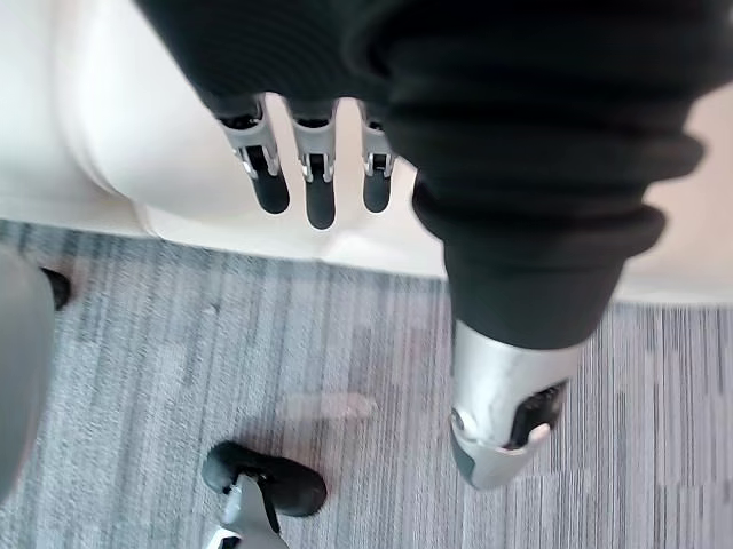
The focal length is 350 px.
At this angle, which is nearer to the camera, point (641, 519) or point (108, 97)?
point (108, 97)

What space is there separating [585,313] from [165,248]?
55.1cm

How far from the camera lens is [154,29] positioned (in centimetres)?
6.6

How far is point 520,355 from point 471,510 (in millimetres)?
661

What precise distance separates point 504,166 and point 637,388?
3.216ft

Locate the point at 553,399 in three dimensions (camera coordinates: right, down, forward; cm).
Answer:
(8.2, 5.4, 16.0)

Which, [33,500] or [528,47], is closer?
[528,47]

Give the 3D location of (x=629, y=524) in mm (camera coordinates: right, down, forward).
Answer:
(581, 553, 786)

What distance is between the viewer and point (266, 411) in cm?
54.3

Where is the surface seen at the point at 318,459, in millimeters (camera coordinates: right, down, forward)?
(-92, 287, 566)

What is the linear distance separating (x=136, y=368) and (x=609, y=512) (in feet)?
3.23

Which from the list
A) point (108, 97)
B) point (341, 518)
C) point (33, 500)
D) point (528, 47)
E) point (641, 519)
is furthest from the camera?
point (641, 519)

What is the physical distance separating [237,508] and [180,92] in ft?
1.51

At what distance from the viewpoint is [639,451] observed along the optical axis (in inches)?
31.93

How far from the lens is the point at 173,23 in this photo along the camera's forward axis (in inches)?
2.56

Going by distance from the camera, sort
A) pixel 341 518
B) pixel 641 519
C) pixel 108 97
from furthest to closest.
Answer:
pixel 641 519, pixel 341 518, pixel 108 97

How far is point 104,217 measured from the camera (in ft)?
0.99

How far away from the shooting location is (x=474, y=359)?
0.15 metres

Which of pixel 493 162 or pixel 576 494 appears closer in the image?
pixel 493 162

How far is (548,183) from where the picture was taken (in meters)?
0.09

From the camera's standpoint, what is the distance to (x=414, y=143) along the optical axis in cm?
8.8

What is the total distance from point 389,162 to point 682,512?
120.8cm

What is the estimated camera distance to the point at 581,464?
748 mm
